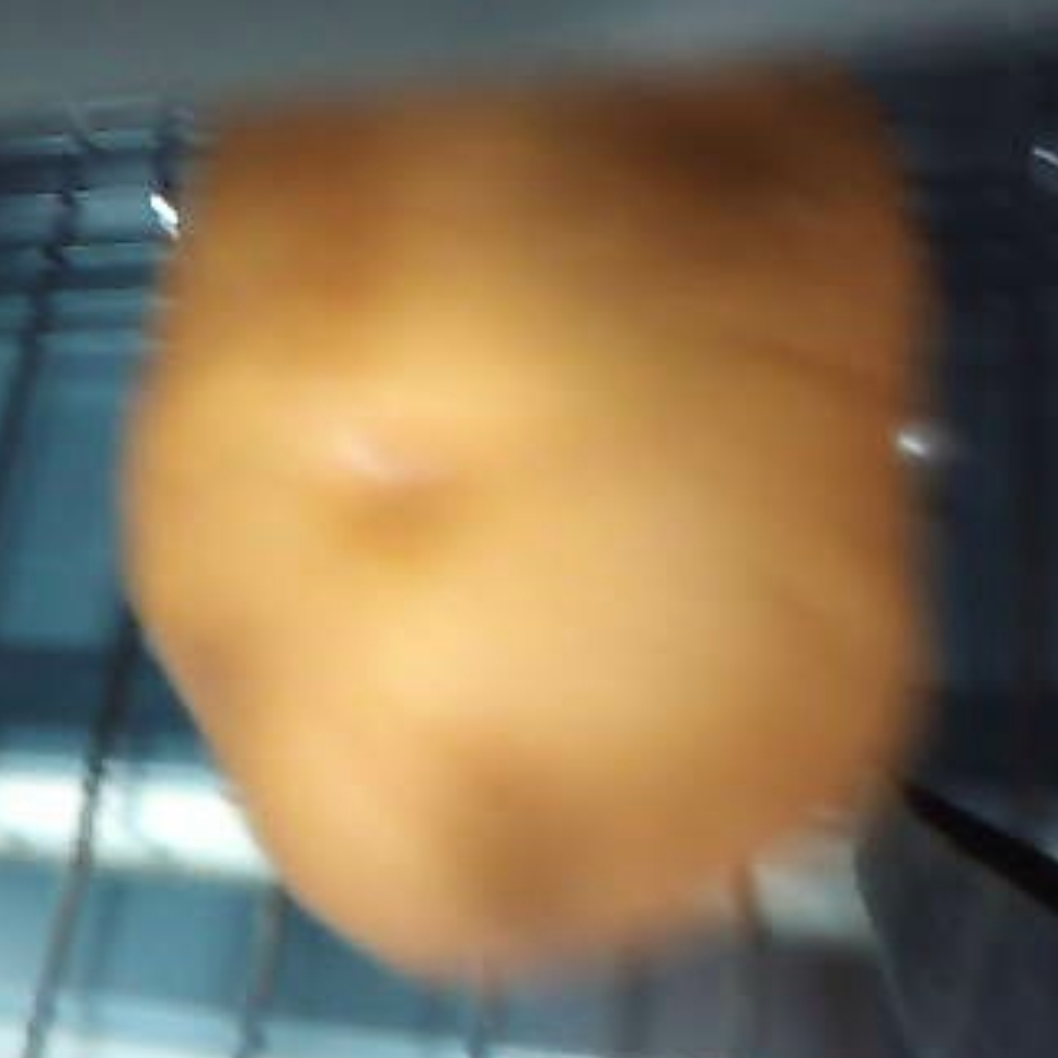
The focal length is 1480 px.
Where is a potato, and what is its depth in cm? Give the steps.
Pixel: (524, 491)
Edge pixels: (126, 555), (910, 505)
Apparent size = √((910 − 126)² + (555 − 505)²) = 786 px
Physical size ≈ 5.5 cm
Distance = focal length × physical size / apparent size = 1480 × 5.5 / 786 = 10.4 cm
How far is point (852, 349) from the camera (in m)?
0.096
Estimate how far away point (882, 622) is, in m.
0.093
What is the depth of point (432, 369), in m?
0.096
